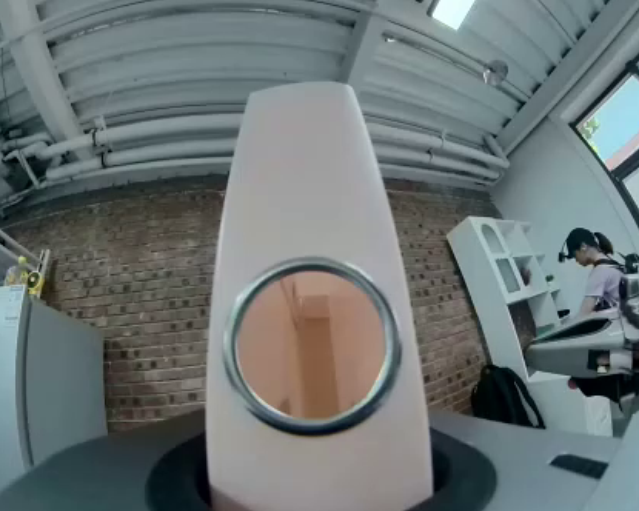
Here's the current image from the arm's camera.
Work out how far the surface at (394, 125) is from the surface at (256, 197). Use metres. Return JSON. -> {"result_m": 2.25}
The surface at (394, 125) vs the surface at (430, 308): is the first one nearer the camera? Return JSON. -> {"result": false}
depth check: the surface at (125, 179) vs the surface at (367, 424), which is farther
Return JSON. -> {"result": "surface at (125, 179)"}
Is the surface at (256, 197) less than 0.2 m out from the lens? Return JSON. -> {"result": true}
